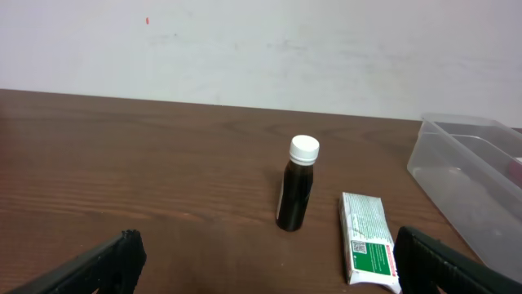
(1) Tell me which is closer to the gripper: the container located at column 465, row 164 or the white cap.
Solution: The hand is nearer to either the container located at column 465, row 164 or the white cap, and that one is the white cap.
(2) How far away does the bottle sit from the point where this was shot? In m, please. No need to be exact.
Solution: Judging by eye, the bottle is 0.28 meters from the camera.
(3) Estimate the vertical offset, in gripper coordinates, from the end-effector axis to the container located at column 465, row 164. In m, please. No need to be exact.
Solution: The gripper's vertical error to the container located at column 465, row 164, expressed in its own frame, is 0.09 meters down.
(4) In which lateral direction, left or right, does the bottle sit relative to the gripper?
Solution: To reach the bottle, the hand has to go right.
